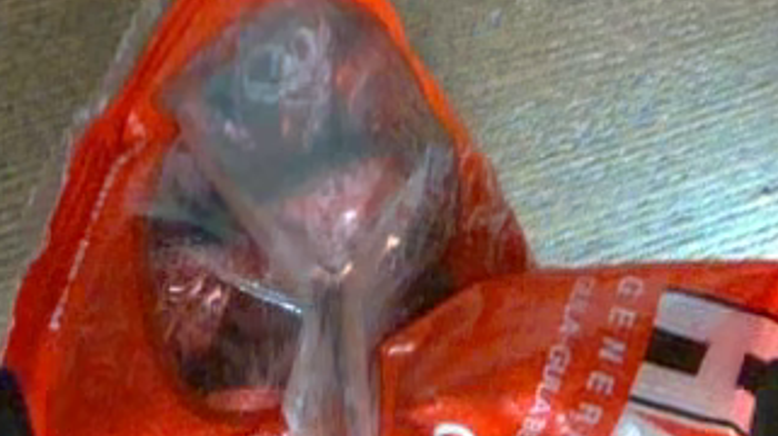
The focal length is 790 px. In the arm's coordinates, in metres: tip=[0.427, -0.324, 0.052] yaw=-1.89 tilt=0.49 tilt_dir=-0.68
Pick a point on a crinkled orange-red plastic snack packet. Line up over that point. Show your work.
Crinkled orange-red plastic snack packet: pixel (275, 250)
Spot straight below the gripper: (381, 396)
Offset right in the image ≈ -0.013 m
Offset up in the image ≈ 0.018 m
Image right, in the arm's axes = (cos(yaw), sin(yaw)) = (cos(-1.89), sin(-1.89)) = (-0.314, -0.949)
Image up, in the arm's axes = (-sin(yaw), cos(yaw)) = (0.949, -0.314)
Move = offset right * image right + offset up * image up = -0.013 * (-0.314, -0.949) + 0.018 * (0.949, -0.314) = (0.021, 0.007) m
Goal = tip + move = (0.427, -0.324) + (0.021, 0.007) = (0.448, -0.317) m
Distance to move = sqrt(0.021^2 + 0.007^2) = 0.022 m
Lined up before the move (within 0.02 m)? 0.022 >= 0.02, so no
